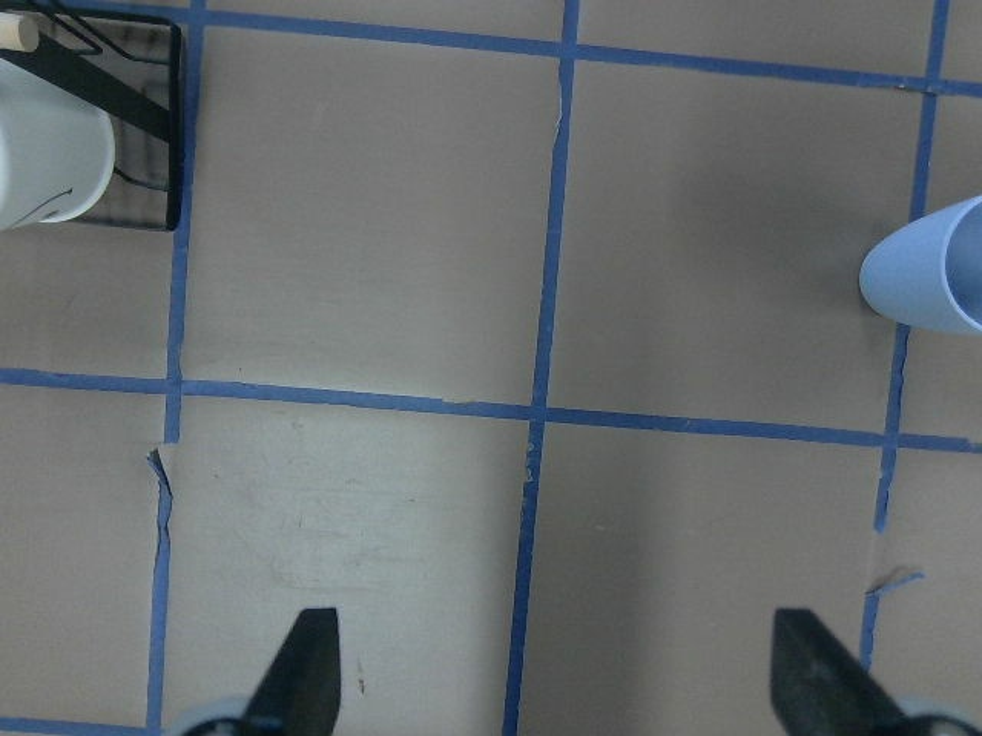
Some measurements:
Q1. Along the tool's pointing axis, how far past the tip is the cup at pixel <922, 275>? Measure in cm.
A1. about 24.8 cm

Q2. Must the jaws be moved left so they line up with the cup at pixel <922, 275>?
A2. nope

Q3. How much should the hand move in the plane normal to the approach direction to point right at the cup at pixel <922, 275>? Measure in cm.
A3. 22.4 cm to the right; 8.4 cm up

